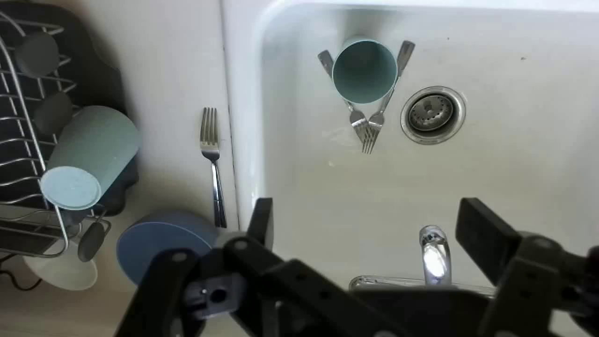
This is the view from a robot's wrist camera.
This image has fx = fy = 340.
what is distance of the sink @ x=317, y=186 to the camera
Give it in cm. Looks like 68.3 centimeters.
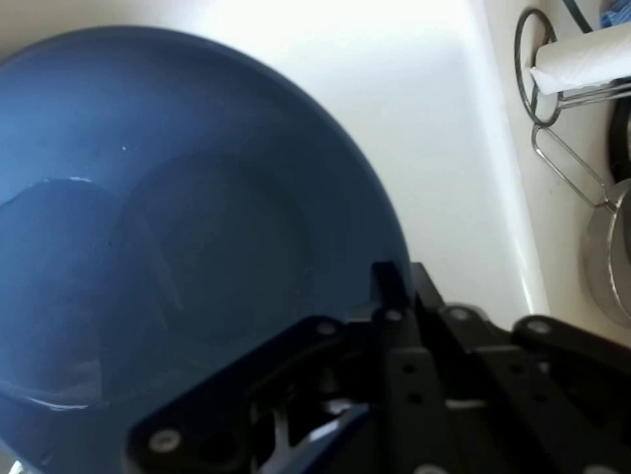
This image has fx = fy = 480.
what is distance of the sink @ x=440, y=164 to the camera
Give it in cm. Looks like 46.5 centimeters.
